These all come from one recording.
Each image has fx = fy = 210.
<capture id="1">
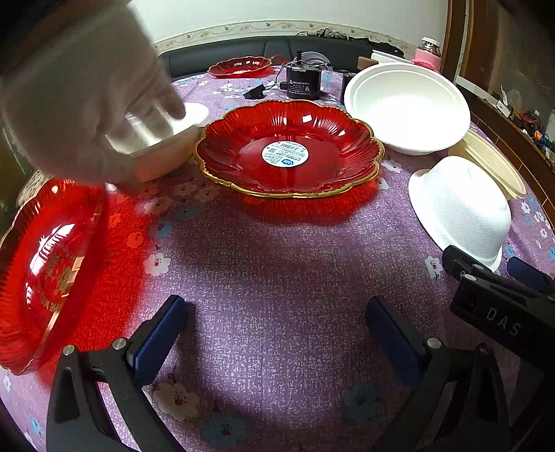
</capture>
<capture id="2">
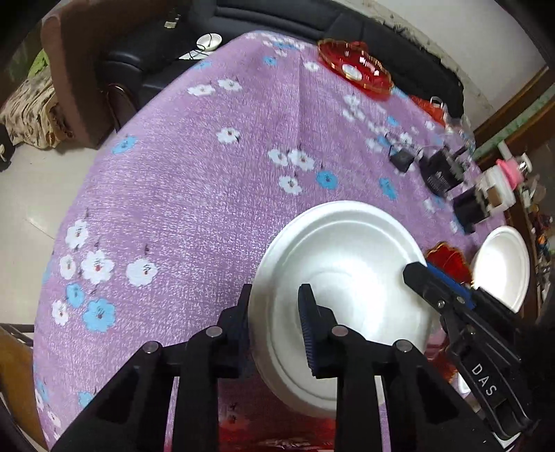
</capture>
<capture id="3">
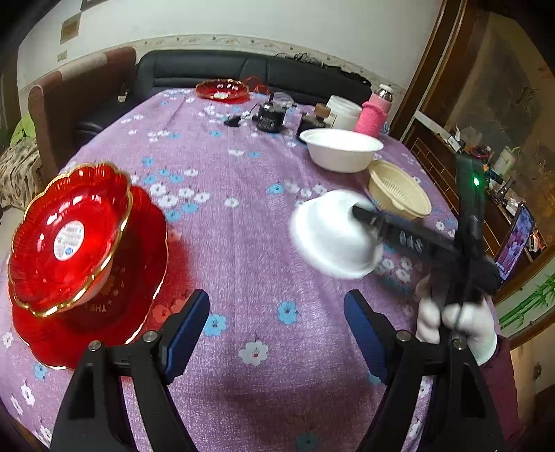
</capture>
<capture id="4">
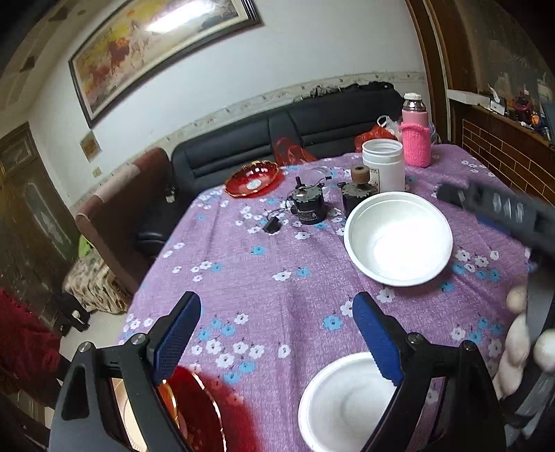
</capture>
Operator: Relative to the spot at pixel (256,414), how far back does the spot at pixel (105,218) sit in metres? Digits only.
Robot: 0.790
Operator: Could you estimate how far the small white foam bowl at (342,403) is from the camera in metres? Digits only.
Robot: 0.162
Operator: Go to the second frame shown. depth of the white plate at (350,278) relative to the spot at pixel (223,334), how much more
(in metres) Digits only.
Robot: 0.070
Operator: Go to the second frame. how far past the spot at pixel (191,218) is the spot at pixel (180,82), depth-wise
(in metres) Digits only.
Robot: 0.037
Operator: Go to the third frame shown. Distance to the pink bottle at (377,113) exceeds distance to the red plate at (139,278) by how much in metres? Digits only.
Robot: 0.321
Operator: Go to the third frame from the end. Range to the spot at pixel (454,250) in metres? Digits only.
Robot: 0.180
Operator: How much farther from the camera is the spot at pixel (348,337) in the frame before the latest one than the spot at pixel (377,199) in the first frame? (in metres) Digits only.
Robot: 0.026
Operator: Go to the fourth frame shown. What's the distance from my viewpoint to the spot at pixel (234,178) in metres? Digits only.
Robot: 0.621
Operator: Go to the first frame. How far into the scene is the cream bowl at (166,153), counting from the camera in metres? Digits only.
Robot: 0.148
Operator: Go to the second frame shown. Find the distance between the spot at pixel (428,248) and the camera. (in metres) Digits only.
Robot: 0.208
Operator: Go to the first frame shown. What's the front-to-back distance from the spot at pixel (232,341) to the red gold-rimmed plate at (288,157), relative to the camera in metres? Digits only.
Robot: 0.083
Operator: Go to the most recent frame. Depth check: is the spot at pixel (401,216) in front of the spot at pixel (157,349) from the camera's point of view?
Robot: Nope
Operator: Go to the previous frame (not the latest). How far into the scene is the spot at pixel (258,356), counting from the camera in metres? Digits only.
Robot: 0.164
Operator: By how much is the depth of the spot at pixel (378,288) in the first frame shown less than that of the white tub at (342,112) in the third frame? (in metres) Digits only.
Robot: 0.283
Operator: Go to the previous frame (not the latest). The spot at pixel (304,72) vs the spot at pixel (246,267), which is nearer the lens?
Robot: spot at pixel (246,267)
